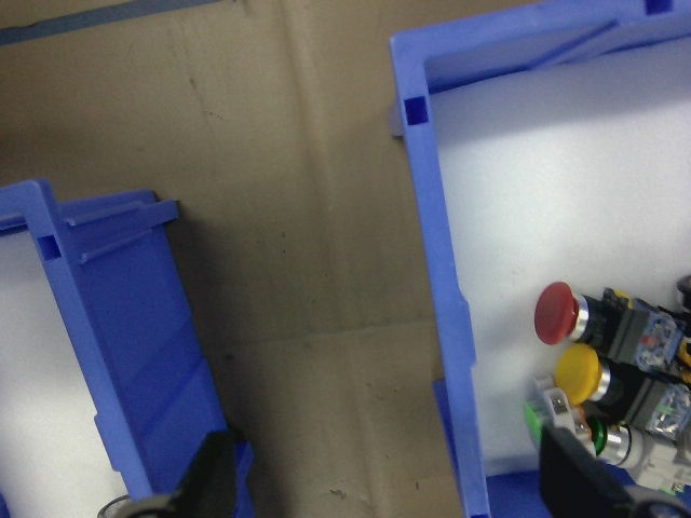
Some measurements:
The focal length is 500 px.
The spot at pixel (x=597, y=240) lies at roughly 305 mm from the camera.
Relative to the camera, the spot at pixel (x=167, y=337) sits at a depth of 287 mm.
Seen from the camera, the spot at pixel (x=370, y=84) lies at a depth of 295 mm.
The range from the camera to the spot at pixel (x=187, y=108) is 304 mm.
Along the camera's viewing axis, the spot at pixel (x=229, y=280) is 328 mm out.
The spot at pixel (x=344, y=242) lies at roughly 318 mm from the camera.
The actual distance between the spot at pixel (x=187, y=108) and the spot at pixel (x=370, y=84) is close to 112 mm.
